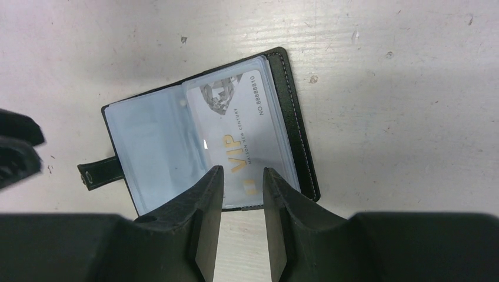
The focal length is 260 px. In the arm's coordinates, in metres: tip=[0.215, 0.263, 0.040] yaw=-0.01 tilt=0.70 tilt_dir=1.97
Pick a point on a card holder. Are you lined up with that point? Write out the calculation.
Card holder: at (276, 55)
Spot straight below the gripper: (254, 159)
Error right in the image ≈ 0.011 m
Error up in the image ≈ 0.067 m
Image right, in the arm's axes = (cos(yaw), sin(yaw)) = (cos(-0.01), sin(-0.01)) = (1.000, -0.010)
Image up, in the arm's axes = (-sin(yaw), cos(yaw)) = (0.010, 1.000)
Move = error right × image right + error up × image up = 0.011 × (1.000, -0.010) + 0.067 × (0.010, 1.000) = (0.012, 0.067) m
New position = tip + move = (0.215, 0.263) + (0.012, 0.067) = (0.227, 0.330) m
Distance to move = √(0.012² + 0.067²) = 0.068 m
Lined up (within 0.02 m)? 0.068 ≥ 0.02, so no
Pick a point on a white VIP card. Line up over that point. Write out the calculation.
White VIP card: at (228, 102)
Spot straight below the gripper: (254, 159)
Error right in the image ≈ -0.018 m
Error up in the image ≈ 0.038 m
Image right, in the arm's axes = (cos(yaw), sin(yaw)) = (cos(-0.01), sin(-0.01)) = (1.000, -0.010)
Image up, in the arm's axes = (-sin(yaw), cos(yaw)) = (0.010, 1.000)
Move = error right × image right + error up × image up = -0.018 × (1.000, -0.010) + 0.038 × (0.010, 1.000) = (-0.018, 0.038) m
New position = tip + move = (0.215, 0.263) + (-0.018, 0.038) = (0.197, 0.301) m
Distance to move = √((-0.018)² + 0.038²) = 0.042 m
Lined up before moving (within 0.02 m)? 0.042 ≥ 0.02, so no
